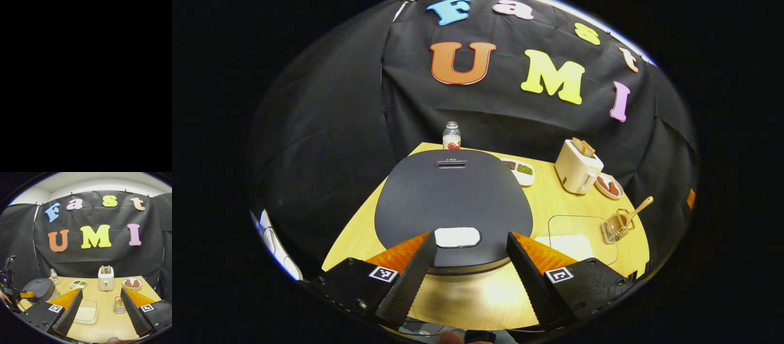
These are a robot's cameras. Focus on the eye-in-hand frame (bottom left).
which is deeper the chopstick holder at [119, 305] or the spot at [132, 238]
the spot at [132, 238]
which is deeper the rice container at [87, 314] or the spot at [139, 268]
the spot at [139, 268]
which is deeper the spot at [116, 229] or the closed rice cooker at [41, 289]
the spot at [116, 229]
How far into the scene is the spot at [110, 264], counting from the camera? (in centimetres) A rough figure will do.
87 cm
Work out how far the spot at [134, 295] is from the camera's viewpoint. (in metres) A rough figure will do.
0.09 m
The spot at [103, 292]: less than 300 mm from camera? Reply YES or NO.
NO
